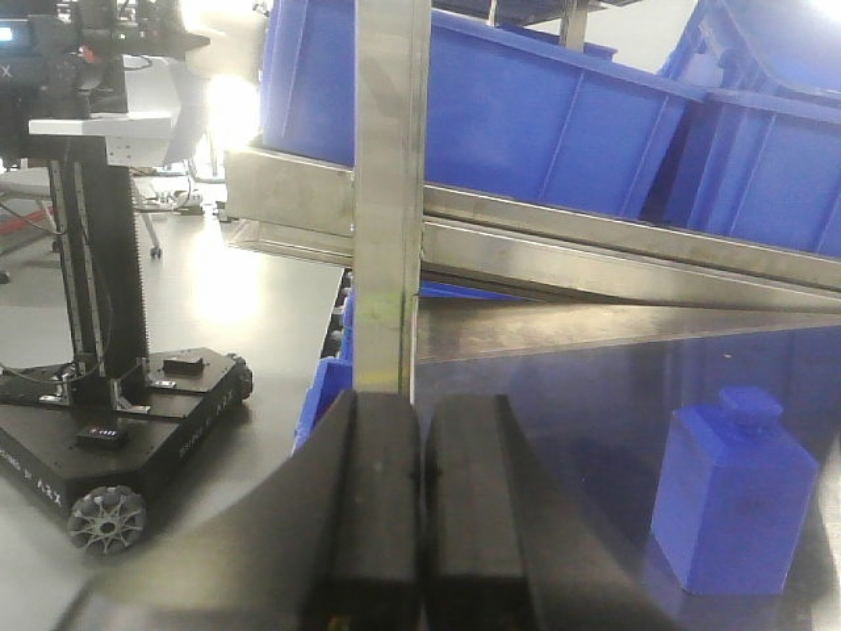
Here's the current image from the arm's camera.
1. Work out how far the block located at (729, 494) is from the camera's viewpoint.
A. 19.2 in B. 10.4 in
B
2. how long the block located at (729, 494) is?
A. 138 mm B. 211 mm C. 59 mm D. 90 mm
D
